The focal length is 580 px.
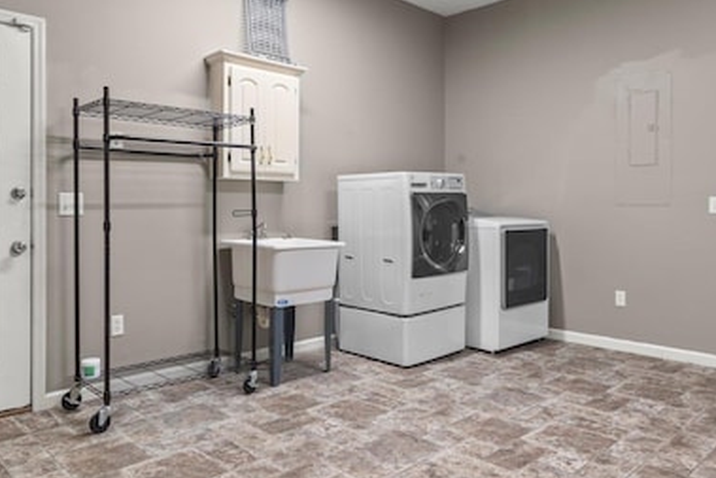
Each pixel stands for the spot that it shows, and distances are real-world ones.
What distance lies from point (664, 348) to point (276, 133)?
319 cm

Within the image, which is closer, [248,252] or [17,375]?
[17,375]

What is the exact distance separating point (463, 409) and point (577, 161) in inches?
97.4

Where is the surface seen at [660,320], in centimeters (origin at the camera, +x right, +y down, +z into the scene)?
(220, 59, 435)

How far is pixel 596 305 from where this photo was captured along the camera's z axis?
4.68m

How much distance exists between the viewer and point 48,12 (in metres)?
3.10

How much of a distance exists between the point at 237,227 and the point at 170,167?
62 cm

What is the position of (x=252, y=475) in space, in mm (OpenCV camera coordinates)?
(-437, 967, 2420)

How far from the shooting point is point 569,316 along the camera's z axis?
483 centimetres

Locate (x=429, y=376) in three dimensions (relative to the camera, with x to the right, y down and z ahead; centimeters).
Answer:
(46, 89, 384)

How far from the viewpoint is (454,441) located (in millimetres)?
2799

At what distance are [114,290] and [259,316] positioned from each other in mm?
928

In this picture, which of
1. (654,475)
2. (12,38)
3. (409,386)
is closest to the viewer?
(654,475)

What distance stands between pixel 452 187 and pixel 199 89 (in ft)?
6.23

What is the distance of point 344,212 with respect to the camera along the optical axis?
172 inches

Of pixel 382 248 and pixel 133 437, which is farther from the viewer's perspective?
pixel 382 248

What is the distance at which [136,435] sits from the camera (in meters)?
2.81

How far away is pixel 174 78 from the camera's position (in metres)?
3.63

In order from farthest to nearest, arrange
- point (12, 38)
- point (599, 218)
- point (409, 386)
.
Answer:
point (599, 218)
point (409, 386)
point (12, 38)

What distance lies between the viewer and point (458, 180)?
431cm

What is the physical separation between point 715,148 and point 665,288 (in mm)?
1036

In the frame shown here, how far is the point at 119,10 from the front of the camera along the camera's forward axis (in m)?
3.37
